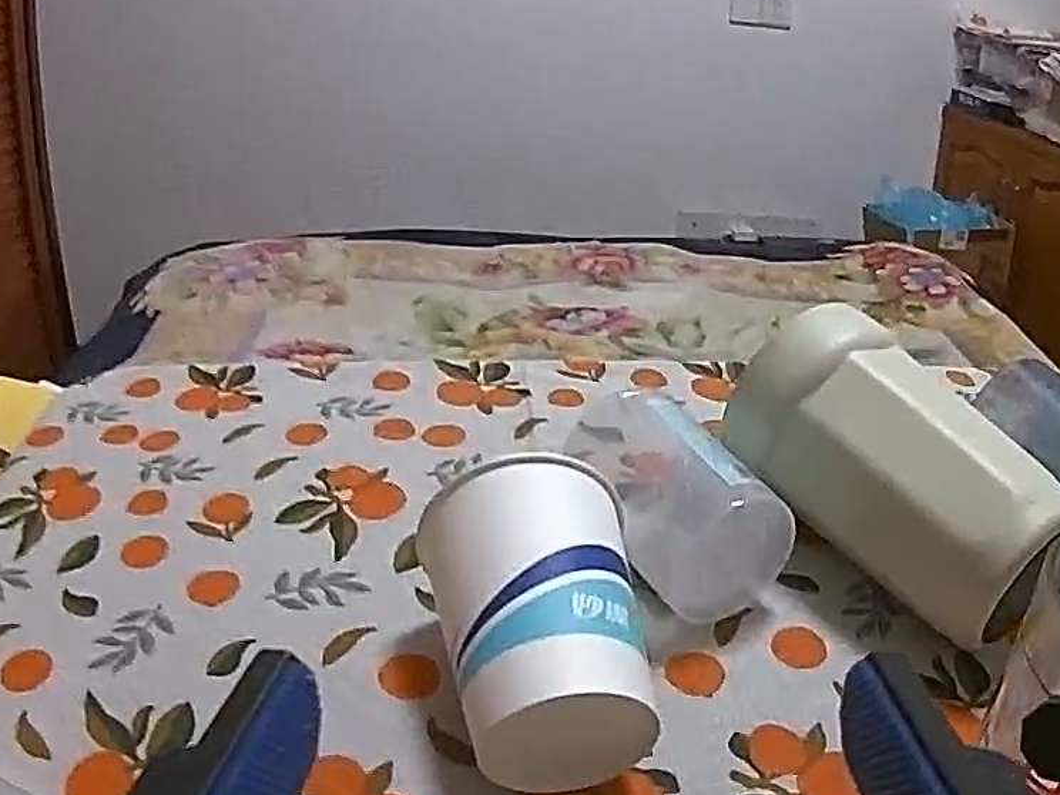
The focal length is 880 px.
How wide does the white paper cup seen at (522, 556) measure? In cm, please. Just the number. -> 5.6
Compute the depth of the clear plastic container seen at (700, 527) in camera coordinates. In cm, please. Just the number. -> 29.0
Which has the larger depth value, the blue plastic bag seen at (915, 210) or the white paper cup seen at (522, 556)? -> blue plastic bag
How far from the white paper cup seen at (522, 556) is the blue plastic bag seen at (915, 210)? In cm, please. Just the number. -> 204.3
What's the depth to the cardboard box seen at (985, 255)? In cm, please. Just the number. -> 193.9
